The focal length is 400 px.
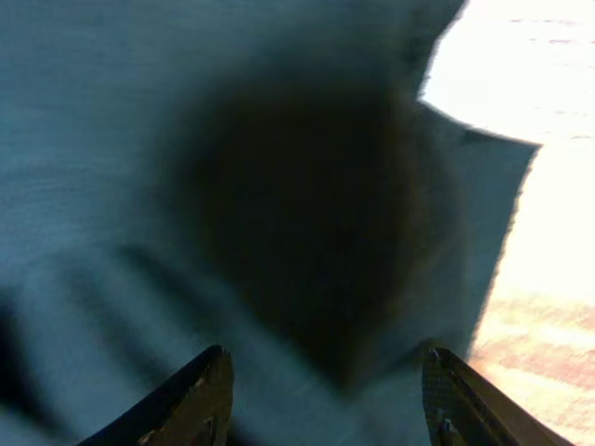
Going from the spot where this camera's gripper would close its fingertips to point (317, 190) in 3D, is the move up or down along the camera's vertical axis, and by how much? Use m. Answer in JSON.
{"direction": "up", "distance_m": 0.048}

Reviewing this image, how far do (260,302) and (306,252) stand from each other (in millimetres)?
29

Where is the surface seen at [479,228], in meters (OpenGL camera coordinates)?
(0.073, -0.002, -0.157)

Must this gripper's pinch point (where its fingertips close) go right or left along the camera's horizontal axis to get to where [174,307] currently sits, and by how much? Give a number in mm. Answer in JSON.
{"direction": "left", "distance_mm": 58}

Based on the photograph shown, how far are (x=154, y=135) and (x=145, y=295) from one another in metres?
0.067

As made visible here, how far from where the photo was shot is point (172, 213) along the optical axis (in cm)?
16.8

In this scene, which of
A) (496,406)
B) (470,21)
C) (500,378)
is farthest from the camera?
(500,378)

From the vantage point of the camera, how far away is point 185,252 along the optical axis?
6.71 inches

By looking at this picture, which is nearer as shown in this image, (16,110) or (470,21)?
(470,21)

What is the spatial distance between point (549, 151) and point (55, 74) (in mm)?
196

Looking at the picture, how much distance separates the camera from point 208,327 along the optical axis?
174mm

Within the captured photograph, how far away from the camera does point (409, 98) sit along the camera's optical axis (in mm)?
151

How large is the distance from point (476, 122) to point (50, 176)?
17.3cm

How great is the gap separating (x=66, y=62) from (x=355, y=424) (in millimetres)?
191

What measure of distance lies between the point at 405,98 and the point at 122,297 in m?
0.142

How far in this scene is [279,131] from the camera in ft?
0.519

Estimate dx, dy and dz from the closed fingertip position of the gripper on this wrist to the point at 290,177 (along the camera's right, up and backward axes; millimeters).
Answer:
(-9, 52, -66)

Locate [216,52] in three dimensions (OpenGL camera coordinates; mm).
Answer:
(-31, 65, -156)

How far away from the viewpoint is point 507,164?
151mm

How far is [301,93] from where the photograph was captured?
0.508 ft

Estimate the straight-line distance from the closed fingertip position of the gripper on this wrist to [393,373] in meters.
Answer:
0.088

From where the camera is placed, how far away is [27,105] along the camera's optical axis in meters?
0.167

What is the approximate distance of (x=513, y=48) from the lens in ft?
0.475

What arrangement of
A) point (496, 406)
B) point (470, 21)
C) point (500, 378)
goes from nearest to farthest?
point (496, 406) → point (470, 21) → point (500, 378)

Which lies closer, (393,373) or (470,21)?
(470,21)

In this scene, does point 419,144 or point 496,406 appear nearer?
point 496,406

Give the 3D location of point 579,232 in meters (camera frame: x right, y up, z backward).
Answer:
(0.113, -0.004, -0.153)
